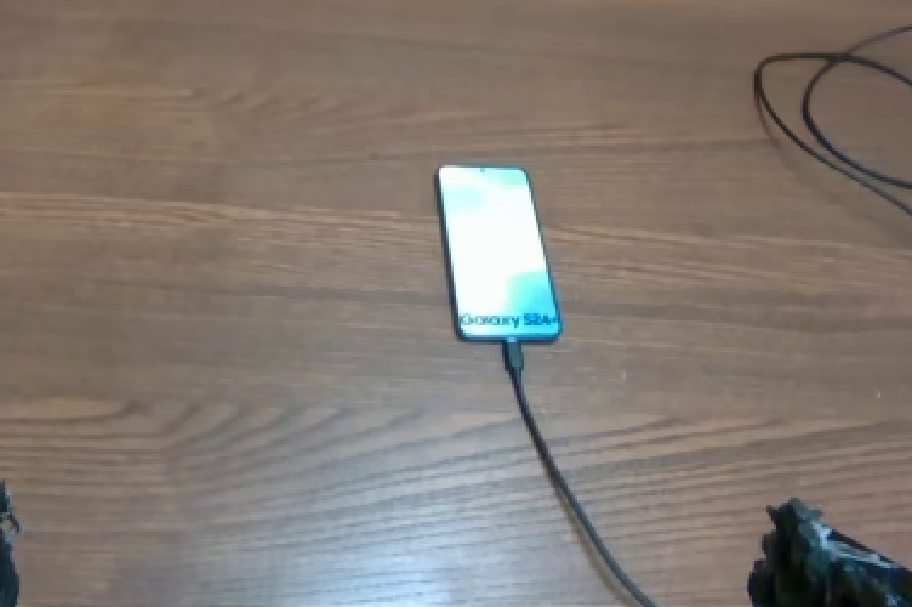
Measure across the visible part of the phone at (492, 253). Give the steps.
Real size ≈ 7.7 cm
Edges: (446, 259), (545, 247)
Apparent size = √((545 - 446)² + (259 - 247)²) = 100 px
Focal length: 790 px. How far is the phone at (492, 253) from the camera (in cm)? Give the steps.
Distance = focal length · real size / apparent size = 790 · 7.7 / 100 = 60.8 cm
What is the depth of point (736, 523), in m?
0.498
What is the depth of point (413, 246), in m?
0.588
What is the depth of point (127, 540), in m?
0.439
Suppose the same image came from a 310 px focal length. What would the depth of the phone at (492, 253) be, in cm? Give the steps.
Distance = focal length · real size / apparent size = 310 · 7.7 / 100 = 23.9 cm
